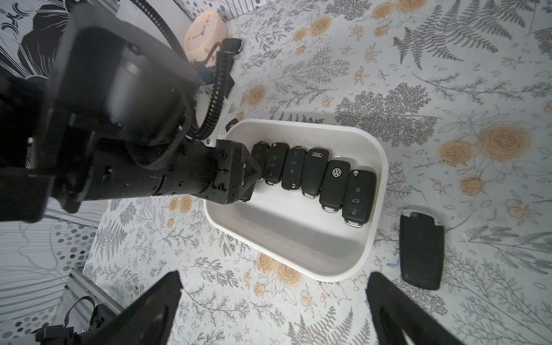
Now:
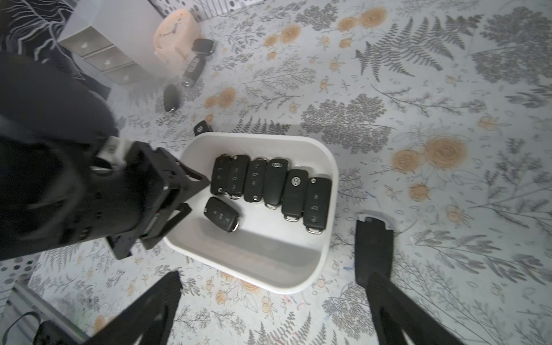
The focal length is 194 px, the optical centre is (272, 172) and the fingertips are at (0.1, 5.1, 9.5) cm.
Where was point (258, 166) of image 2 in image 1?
[296, 155]
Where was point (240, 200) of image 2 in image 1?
[277, 187]
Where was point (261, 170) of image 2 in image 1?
[300, 159]
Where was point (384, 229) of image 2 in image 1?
[433, 224]
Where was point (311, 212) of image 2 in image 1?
[351, 204]
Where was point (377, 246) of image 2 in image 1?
[425, 242]
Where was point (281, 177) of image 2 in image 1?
[320, 167]
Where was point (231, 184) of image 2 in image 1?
[268, 171]
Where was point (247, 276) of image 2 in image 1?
[288, 260]
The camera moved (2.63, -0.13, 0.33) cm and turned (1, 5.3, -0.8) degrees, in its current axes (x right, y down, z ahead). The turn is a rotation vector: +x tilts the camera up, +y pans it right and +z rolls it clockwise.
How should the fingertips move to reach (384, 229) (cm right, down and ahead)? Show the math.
Match in image 1: (433, 224)
Lens distortion: small
Without the rotation = (433, 224) rotated by (-1, -5.3, 0.8) degrees = (405, 226)
Shift in x = 405 − 384 = 21 px
Pixels from centre = 405 − 272 = 133 px
Depth = (focal length × move right − pixels from centre × move ahead) ÷ shift = (194 × 2.63 − 133 × 0.33) ÷ 21 = (510.22 − 43.89) ÷ 21 = 466.33 ÷ 21 = 22.2 cm
Right of the camera ≈ 12.8 cm
Down from the camera ≈ 6.1 cm
Offset = (right, down, depth) − fingertips = (12.8, 6.1, 22.2) − (0.1, 5.1, 9.5) = (12.7, 1.0, 12.7) cm
Between the fingers? no
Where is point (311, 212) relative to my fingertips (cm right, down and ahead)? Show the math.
Match in image 1: (351, 204)
Lens distortion: small
Without the rotation = (351, 204) rotated by (-1, -5.3, 0.8) degrees = (331, 207)
Shift in x = 331 − 311 = 20 px
Pixels from centre = 331 − 272 = 59 px
Depth = (focal length × move right − pixels from centre × move ahead) ÷ shift = (194 × 2.63 − 59 × 0.33) ÷ 20 = (510.22 − 19.47) ÷ 20 = 490.75 ÷ 20 = 24.5 cm
Right of the camera ≈ 4.9 cm
Down from the camera ≈ 4.6 cm
Offset = (right, down, depth) − fingertips = (4.9, 4.6, 24.5) − (0.1, 5.1, 9.5) = (4.8, -0.5, 15.0) cm
Between the fingers? no
